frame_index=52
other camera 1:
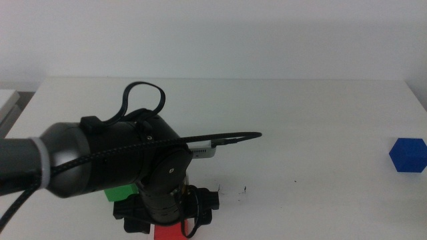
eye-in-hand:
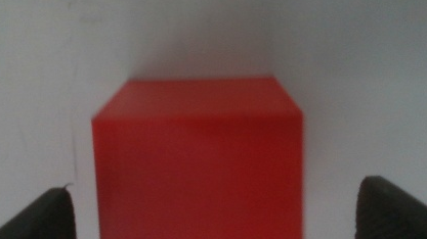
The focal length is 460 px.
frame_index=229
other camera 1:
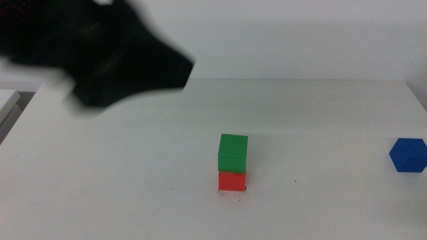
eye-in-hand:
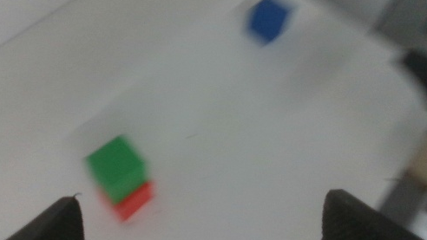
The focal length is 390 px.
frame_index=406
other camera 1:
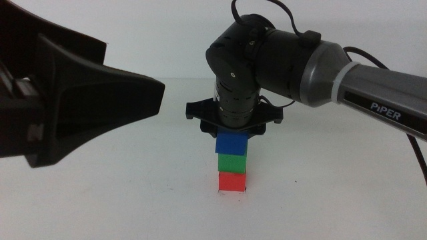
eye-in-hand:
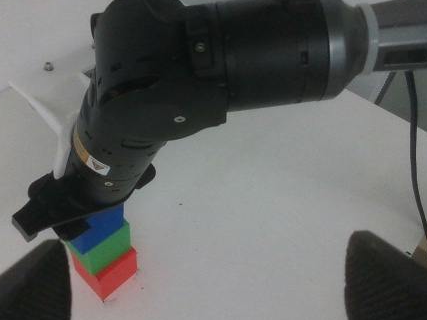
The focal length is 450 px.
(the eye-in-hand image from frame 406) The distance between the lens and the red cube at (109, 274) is 467 millimeters.
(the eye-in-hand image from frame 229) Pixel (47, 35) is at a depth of 659 millimeters.
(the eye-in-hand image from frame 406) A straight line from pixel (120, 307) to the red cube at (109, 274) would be 53 millimeters long.
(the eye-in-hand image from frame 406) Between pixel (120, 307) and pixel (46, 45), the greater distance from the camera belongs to pixel (46, 45).
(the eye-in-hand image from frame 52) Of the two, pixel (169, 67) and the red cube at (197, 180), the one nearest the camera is the red cube at (197, 180).
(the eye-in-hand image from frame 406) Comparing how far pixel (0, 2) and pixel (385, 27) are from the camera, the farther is pixel (0, 2).
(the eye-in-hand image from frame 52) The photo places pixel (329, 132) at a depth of 157 millimeters.
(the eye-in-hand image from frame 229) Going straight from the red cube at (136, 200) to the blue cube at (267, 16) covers 364 millimeters.
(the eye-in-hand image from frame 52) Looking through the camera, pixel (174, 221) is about 118 millimeters away.
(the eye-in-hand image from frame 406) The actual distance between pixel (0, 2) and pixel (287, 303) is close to 545 millimeters.
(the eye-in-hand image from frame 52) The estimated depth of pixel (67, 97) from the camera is 155 millimeters.
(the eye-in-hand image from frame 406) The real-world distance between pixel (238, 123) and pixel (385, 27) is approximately 467 millimeters.
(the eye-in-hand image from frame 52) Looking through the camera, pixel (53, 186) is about 163 millimeters away.
